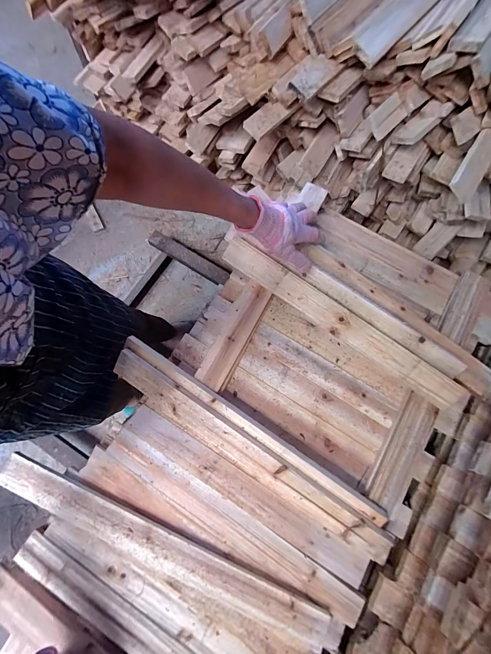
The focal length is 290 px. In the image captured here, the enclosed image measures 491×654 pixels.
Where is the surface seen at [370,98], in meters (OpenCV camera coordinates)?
(0.280, -0.512, 0.687)

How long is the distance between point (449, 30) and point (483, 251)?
0.477m

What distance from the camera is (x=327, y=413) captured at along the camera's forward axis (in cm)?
54.8

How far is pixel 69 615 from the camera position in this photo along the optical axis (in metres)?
0.436

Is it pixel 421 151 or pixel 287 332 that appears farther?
pixel 421 151

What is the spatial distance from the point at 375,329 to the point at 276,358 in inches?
7.37

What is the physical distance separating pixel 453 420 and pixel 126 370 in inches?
24.25

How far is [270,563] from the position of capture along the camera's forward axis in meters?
0.466

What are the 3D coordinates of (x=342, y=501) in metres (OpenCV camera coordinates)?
(0.158, 0.288, 0.470)

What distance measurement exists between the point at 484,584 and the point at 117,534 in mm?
516

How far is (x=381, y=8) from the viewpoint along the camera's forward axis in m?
0.638

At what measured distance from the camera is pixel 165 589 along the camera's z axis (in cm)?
44.5

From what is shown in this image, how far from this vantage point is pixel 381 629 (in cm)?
43.4

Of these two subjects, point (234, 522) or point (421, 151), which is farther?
point (421, 151)

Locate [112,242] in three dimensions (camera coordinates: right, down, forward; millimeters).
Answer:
(-623, -390, 1346)

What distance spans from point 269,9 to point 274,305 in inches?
24.12

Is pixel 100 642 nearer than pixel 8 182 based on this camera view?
No

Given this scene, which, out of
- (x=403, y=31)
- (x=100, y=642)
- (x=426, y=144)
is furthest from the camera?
(x=426, y=144)

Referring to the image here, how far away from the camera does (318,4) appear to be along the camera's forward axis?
1.999ft

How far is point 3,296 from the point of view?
20.9cm

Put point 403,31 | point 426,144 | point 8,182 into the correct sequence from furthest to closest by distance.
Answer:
point 426,144
point 403,31
point 8,182

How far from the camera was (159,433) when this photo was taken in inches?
20.47

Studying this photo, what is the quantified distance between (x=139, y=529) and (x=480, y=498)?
52.2 cm
